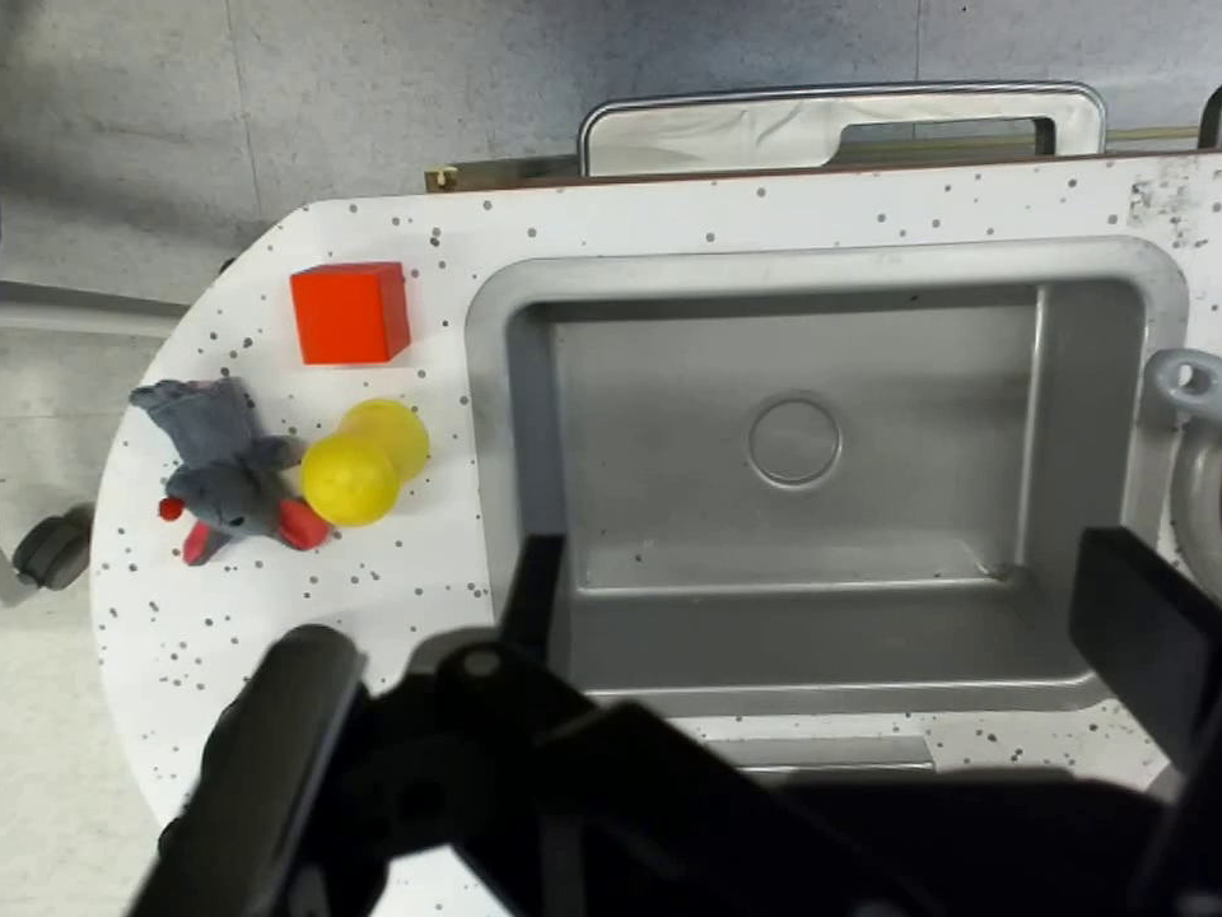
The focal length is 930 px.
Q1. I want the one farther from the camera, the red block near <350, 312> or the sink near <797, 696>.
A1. The sink, I'd say.

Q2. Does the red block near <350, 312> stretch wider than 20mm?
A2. yes

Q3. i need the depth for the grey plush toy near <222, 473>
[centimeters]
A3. Estimated at 32.4cm.

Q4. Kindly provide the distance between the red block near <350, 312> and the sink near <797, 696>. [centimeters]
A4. They're about 22.3cm apart.

